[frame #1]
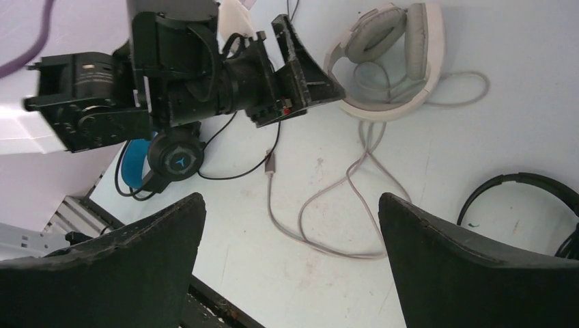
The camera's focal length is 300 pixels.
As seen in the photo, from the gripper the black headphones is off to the right.
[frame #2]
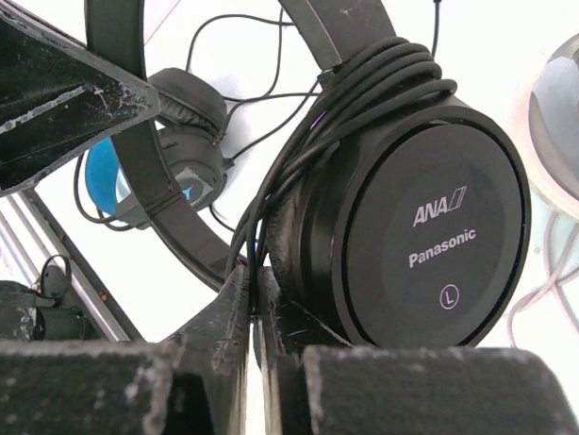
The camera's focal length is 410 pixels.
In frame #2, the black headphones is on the right.
